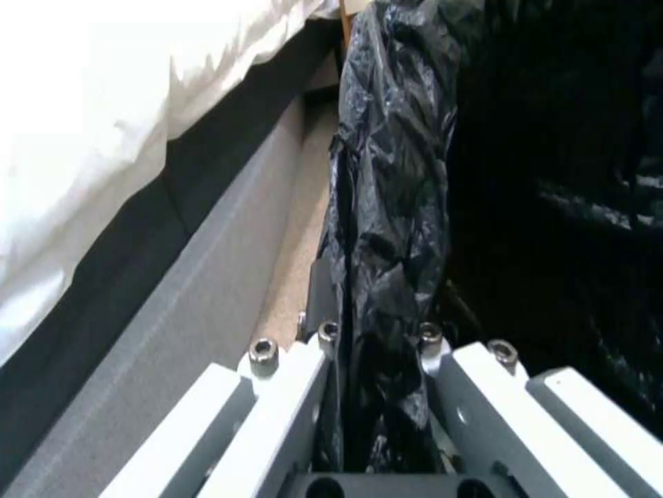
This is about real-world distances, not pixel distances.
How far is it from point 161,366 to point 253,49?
424mm

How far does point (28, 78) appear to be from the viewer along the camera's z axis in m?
0.283

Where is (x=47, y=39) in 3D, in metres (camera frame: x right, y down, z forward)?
(-0.253, -0.141, 0.296)

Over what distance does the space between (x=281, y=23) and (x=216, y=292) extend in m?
0.439

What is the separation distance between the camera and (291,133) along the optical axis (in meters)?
0.965

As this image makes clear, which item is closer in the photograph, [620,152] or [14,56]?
[620,152]

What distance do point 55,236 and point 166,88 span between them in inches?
6.90

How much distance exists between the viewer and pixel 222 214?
58.5 cm

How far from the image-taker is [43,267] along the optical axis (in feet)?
1.027

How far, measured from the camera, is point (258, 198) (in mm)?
687

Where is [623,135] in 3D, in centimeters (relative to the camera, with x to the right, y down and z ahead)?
(14.7, -4.5, 17.0)

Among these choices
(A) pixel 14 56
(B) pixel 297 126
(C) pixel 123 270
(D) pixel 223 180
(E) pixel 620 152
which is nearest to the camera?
(E) pixel 620 152

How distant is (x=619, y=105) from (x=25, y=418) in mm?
500

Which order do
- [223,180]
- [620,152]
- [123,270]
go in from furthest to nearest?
[223,180], [123,270], [620,152]

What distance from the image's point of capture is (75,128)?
0.316 meters

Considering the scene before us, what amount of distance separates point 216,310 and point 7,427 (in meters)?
0.265

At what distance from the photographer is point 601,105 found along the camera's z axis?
168 millimetres

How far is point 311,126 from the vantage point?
1252 millimetres

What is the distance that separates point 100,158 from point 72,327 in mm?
141

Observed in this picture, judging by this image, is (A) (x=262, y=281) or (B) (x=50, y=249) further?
(A) (x=262, y=281)

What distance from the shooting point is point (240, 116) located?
0.650 m

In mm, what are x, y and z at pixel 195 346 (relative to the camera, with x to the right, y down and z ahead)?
(-208, 104, 504)

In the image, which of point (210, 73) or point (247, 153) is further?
point (247, 153)
